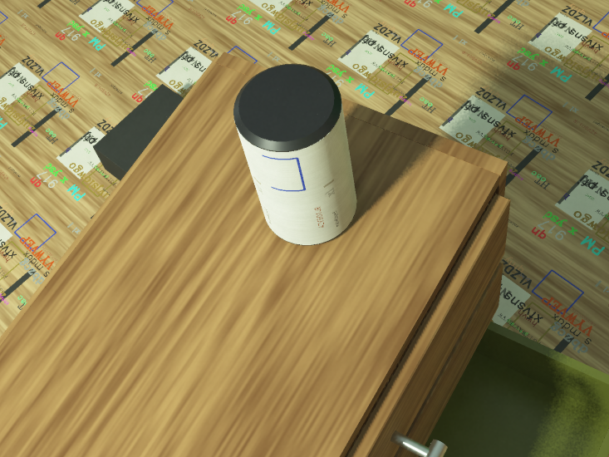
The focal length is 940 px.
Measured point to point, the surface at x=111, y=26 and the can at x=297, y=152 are 39.5 in apart.
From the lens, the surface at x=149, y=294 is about 25.6 in away.
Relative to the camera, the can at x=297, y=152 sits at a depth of 21.8 in.
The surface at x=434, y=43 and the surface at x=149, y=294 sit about 33.1 in from each other.
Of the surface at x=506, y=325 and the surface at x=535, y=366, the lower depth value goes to the surface at x=535, y=366.
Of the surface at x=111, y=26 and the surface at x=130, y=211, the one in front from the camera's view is the surface at x=130, y=211.
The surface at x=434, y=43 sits 53.9 in from the camera.
